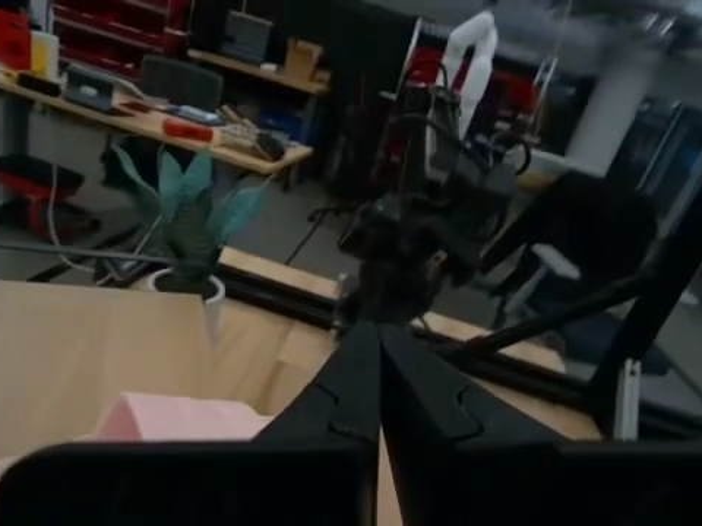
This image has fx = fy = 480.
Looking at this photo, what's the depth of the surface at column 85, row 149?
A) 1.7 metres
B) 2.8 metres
B
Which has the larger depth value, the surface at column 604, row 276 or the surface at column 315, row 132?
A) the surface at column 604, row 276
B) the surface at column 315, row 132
B
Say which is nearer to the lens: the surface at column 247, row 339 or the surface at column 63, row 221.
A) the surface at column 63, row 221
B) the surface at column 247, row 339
B
